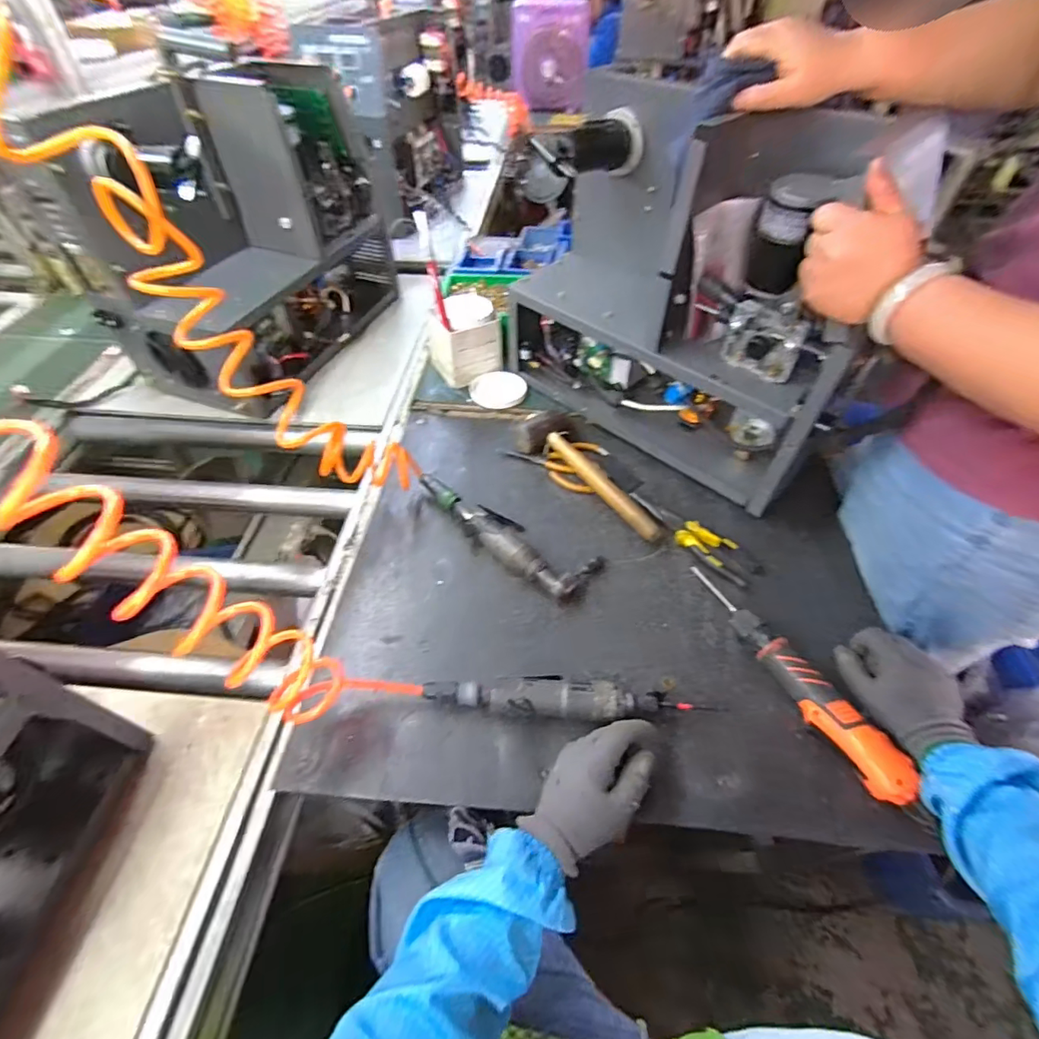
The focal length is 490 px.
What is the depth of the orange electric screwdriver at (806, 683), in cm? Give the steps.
Opposite edges: (691, 569), (917, 797)
Physical size parallel to the image plane ≈ 36.5 cm
Apparent size = √((917 - 691)² + (797 - 569)²) = 321 px
Distance from the camera = focal length × physical size / apparent size = 490 × 36.5 / 321 = 55.7 cm
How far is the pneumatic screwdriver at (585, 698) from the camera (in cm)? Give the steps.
Opposite edges: (421, 688), (713, 711)
Physical size parallel to the image plane ≈ 32.4 cm
Apparent size = √((713 - 421)² + (711 - 688)²) = 293 px
Distance from the camera = focal length × physical size / apparent size = 490 × 32.4 / 293 = 54.2 cm
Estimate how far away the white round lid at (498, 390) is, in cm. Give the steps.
Opposite edges: (469, 396), (527, 384)
Physical size parallel to the image plane ≈ 11.2 cm
Apparent size = √((527 - 469)² + (396 - 384)²) = 59 px
Distance from the camera = focal length × physical size / apparent size = 490 × 11.2 / 59 = 93.0 cm
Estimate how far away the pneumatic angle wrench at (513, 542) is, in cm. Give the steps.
Opposite edges: (418, 480), (603, 568)
Physical size parallel to the image plane ≈ 29.3 cm
Apparent size = √((603 - 418)² + (568 - 480)²) = 205 px
Distance from the camera = focal length × physical size / apparent size = 490 × 29.3 / 205 = 70.0 cm
